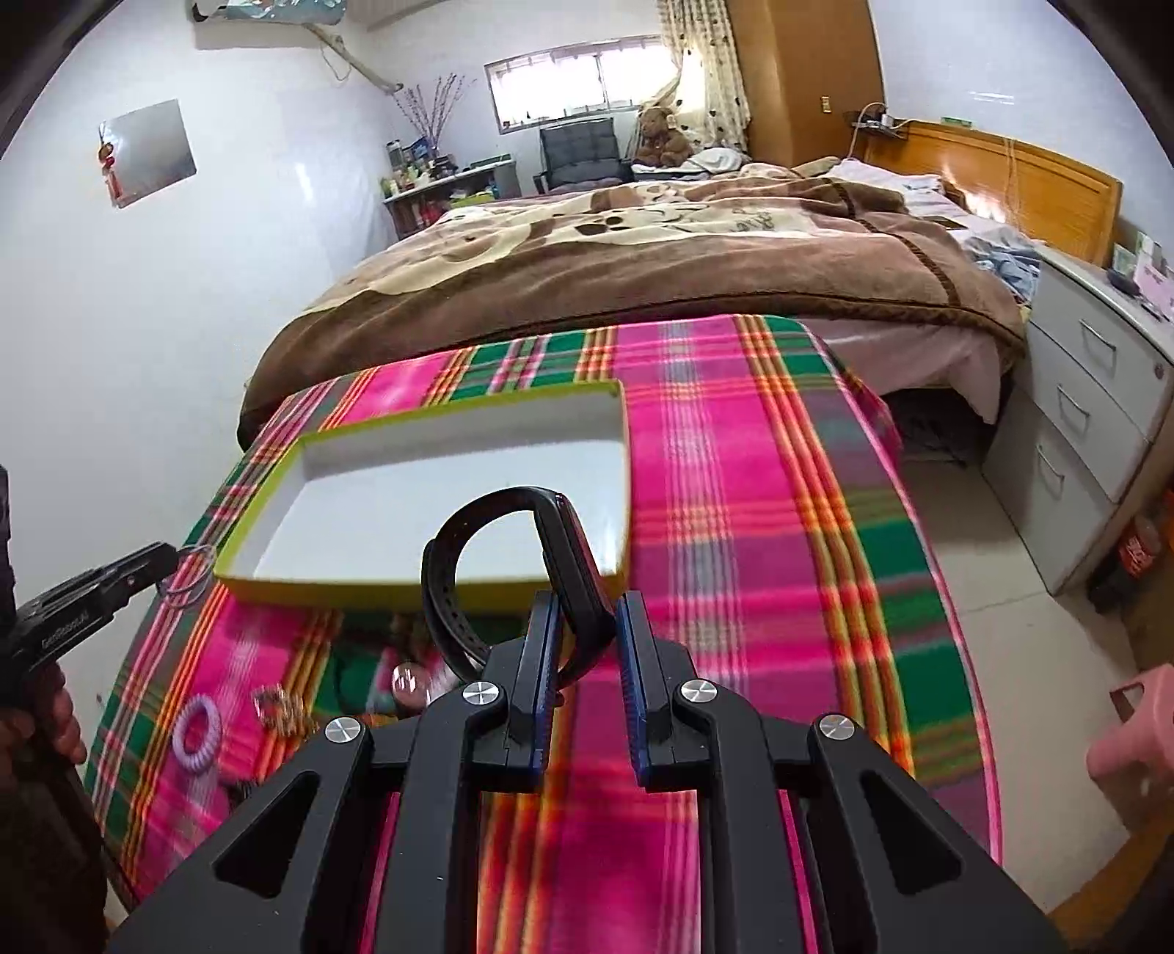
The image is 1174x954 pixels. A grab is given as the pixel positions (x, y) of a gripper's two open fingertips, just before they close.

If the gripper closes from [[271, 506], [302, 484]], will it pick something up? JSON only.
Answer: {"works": false, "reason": "off_balance"}

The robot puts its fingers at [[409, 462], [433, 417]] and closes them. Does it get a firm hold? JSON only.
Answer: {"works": true}

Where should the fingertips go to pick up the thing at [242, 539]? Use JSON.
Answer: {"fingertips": [[413, 573], [419, 647]]}

